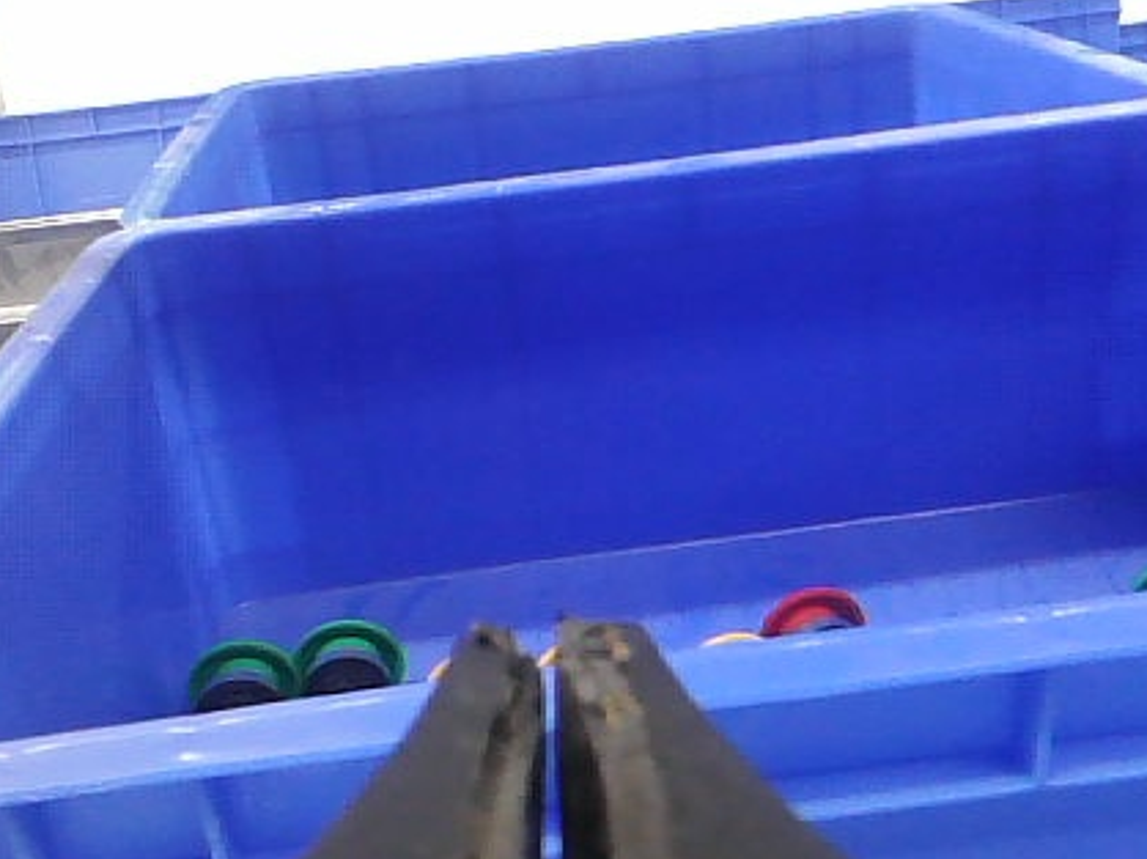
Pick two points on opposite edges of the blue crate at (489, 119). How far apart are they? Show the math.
Real size ≈ 42.3 cm
Opposite edges: (167, 156), (1082, 48)
Size in the image = √((1082 - 167)² + (156 - 48)²) = 921 px
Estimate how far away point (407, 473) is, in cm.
52.8
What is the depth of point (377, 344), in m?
0.506
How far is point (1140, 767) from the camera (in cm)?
22.4
